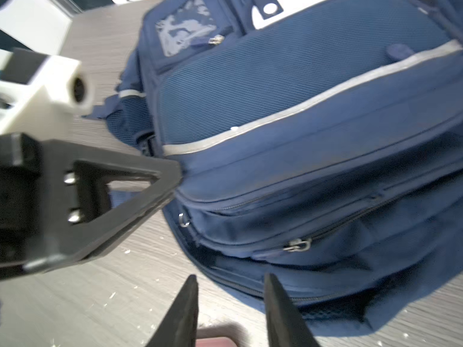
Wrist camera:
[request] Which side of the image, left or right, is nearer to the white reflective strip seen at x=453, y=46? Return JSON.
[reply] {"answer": "right"}
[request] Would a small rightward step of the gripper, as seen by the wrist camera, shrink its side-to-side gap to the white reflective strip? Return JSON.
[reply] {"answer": "yes"}
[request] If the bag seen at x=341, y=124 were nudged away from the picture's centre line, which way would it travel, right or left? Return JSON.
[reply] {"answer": "right"}
